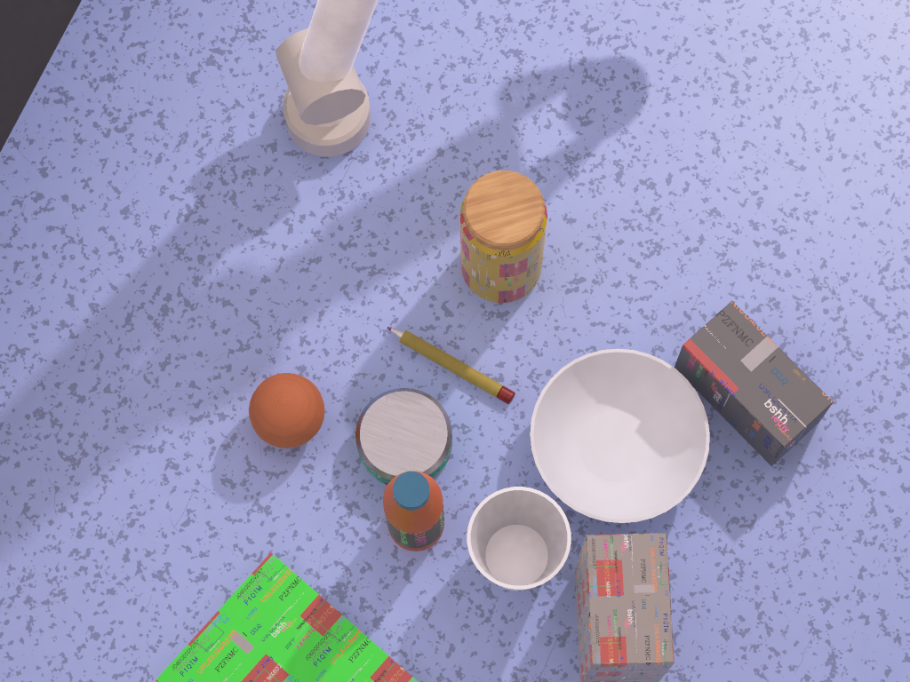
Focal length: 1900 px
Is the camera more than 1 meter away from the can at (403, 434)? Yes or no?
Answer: yes
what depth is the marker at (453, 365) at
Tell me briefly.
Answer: From the viewpoint of this photo, the marker at (453, 365) is 1.71 meters away.
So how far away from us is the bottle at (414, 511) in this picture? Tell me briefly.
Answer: The camera is separated from the bottle at (414, 511) by 1.56 meters.
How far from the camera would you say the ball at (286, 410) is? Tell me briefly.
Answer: The ball at (286, 410) sits 1.65 meters from the camera.
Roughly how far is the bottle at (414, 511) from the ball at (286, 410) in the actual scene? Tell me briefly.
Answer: The straight-line distance between the bottle at (414, 511) and the ball at (286, 410) is 0.16 meters.
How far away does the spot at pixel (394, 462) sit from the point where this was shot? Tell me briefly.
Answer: The spot at pixel (394, 462) sits 1.66 meters from the camera.
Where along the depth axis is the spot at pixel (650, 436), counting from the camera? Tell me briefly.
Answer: The spot at pixel (650, 436) sits 1.70 meters from the camera.
